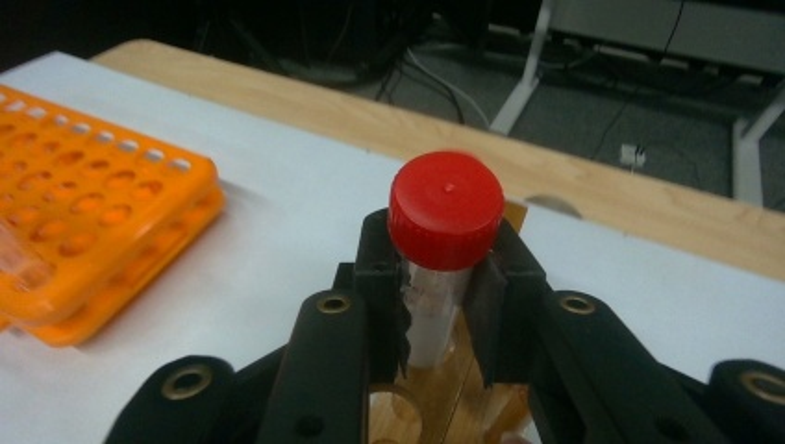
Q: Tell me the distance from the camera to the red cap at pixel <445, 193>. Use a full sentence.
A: From the viewpoint of this photo, the red cap at pixel <445, 193> is 0.077 m away.
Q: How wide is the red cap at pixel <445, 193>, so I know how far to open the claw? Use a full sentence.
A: The real-world width of the red cap at pixel <445, 193> is close to 0.021 m.
